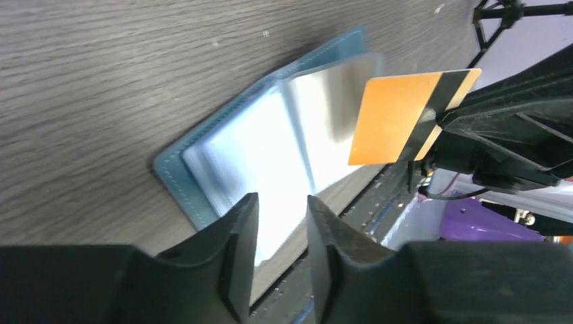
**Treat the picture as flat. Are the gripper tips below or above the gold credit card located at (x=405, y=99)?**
below

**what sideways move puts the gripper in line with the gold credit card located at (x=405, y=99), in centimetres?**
6.4 right

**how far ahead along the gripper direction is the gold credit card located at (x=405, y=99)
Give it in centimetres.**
3.9

